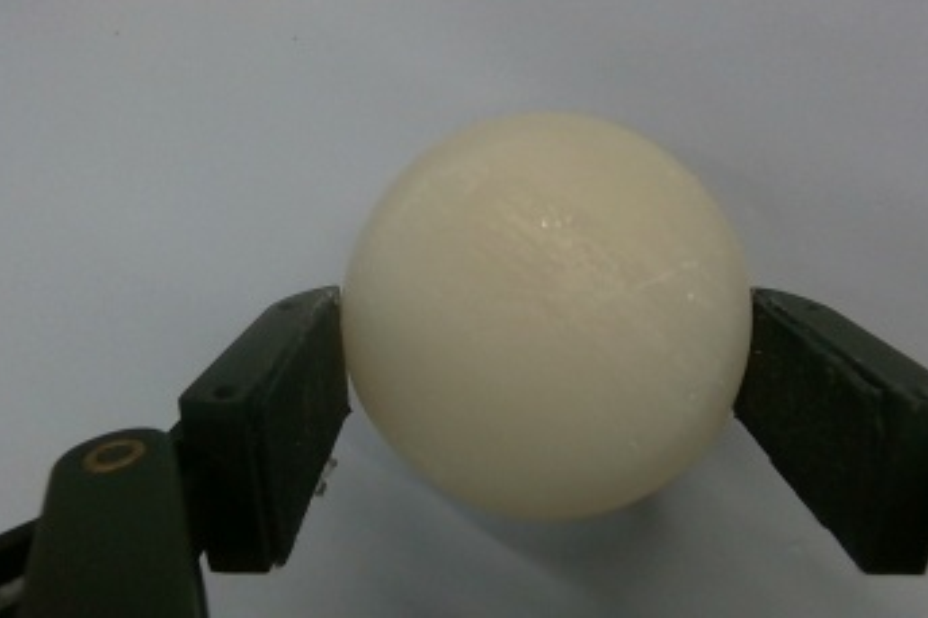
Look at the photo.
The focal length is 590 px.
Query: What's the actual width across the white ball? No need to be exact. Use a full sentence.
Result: The white ball is roughly 6 centimeters across.
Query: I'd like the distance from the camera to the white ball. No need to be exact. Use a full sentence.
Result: The camera's distance to the white ball comes out to 8 centimeters.
